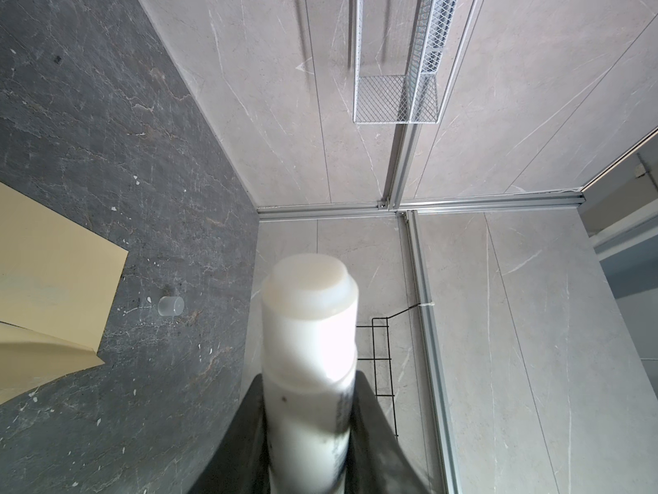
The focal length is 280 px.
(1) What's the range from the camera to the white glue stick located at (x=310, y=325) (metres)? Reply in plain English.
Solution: From the lens, the white glue stick located at (x=310, y=325) is about 0.058 m away.
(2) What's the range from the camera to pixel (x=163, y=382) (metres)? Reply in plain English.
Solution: From the lens, pixel (x=163, y=382) is about 0.388 m away.
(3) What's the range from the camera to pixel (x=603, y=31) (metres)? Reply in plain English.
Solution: From the lens, pixel (x=603, y=31) is about 0.448 m away.
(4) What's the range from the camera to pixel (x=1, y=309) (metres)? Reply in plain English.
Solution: From the lens, pixel (x=1, y=309) is about 0.197 m away.
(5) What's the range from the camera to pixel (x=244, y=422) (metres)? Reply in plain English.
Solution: From the lens, pixel (x=244, y=422) is about 0.067 m away.
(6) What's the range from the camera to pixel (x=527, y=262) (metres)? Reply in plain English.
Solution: From the lens, pixel (x=527, y=262) is about 0.799 m away.
